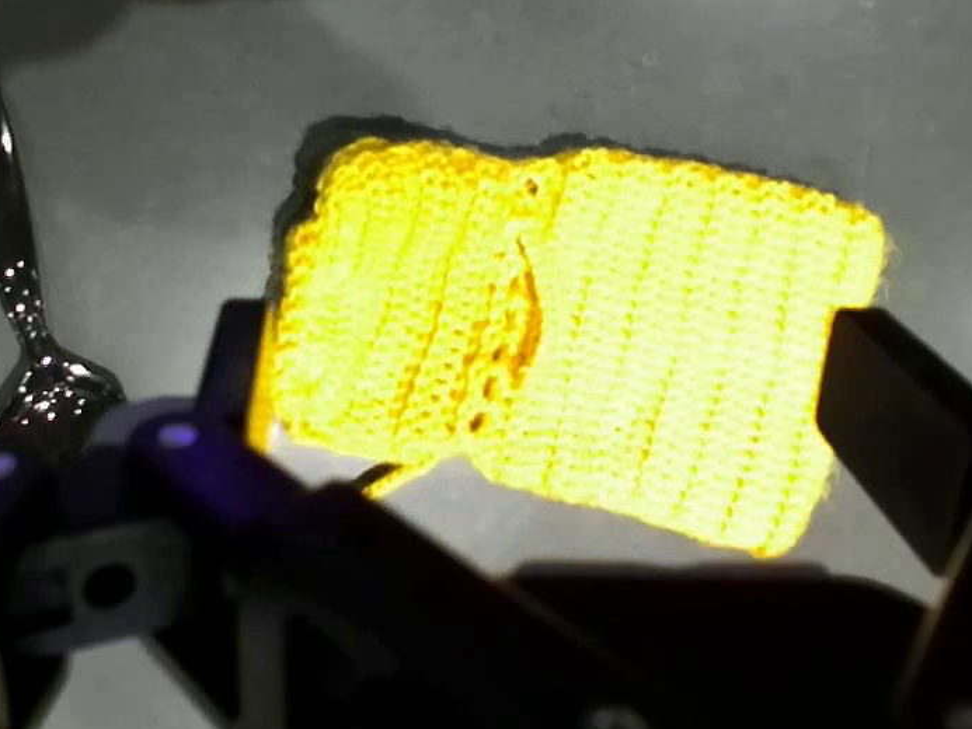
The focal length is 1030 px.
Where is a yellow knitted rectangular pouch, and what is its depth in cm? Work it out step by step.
Location: (551, 321)
Edges: (527, 489), (607, 149)
Size in the image = sqrt((607 - 527)**2 + (489 - 149)**2) = 349 px
Actual size ~ 15.5 cm
Distance from the camera = focal length * actual size / size in the image = 1030 * 15.5 / 349 = 45.7 cm
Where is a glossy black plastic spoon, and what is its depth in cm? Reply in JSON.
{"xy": [65, 389], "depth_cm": 43.9}
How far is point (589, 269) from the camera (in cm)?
46.2
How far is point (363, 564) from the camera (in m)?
0.09
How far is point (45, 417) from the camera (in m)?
0.44
